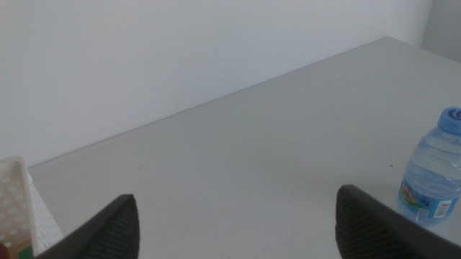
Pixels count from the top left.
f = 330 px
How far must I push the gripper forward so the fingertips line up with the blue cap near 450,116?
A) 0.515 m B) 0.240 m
B)
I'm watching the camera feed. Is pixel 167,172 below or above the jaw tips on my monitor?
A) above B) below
A)
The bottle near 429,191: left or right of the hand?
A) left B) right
B)
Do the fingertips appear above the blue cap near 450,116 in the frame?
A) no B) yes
A)
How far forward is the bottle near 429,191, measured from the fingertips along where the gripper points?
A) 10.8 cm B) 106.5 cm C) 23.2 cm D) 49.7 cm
C)
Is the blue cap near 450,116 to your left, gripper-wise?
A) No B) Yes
A)
